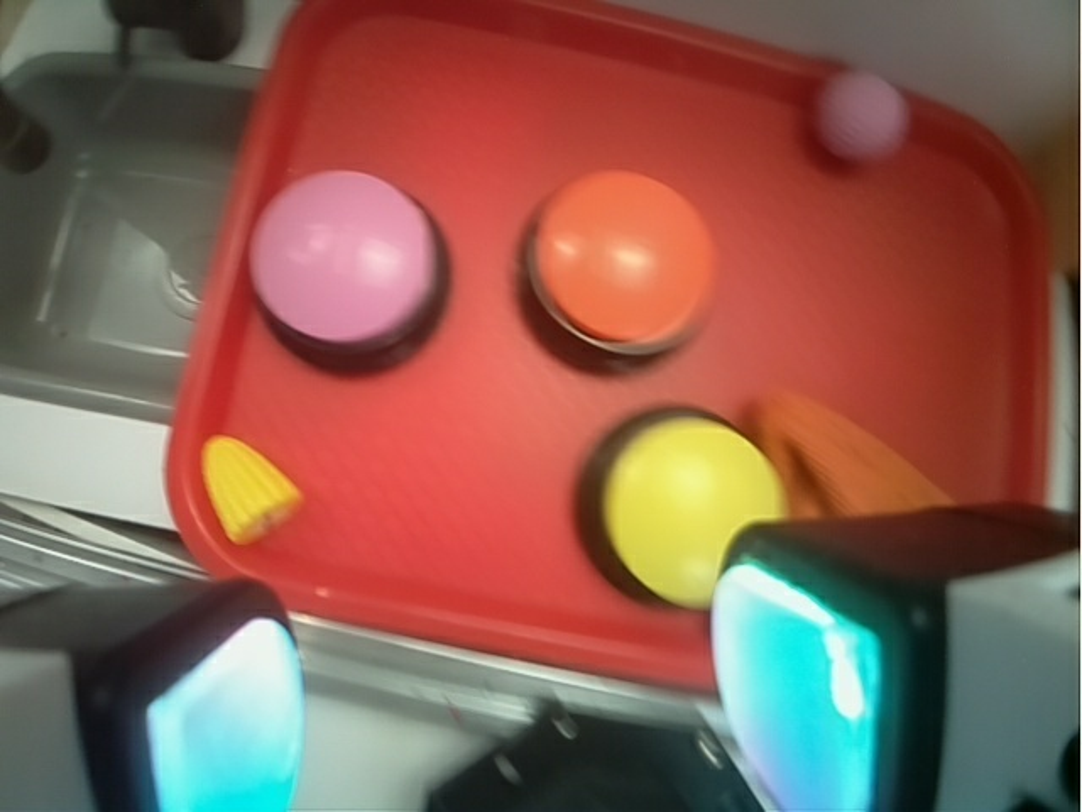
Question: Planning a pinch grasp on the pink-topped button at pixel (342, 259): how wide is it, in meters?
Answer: The pink-topped button at pixel (342, 259) measures 0.078 meters across.

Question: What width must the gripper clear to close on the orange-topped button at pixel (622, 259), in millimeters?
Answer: The breadth of the orange-topped button at pixel (622, 259) is about 81 millimeters.

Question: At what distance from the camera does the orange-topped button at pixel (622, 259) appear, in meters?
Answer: The z-distance from the camera to the orange-topped button at pixel (622, 259) is 0.231 meters.

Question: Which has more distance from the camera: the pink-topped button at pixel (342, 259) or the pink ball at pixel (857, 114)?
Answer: Looking at the pink ball at pixel (857, 114) and the pink-topped button at pixel (342, 259), the one further back is the pink ball.

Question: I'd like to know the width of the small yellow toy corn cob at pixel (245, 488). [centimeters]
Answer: In reality, the small yellow toy corn cob at pixel (245, 488) is 3.1 centimeters wide.

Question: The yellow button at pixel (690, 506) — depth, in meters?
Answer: Measured from the camera, the yellow button at pixel (690, 506) is 0.222 meters away.

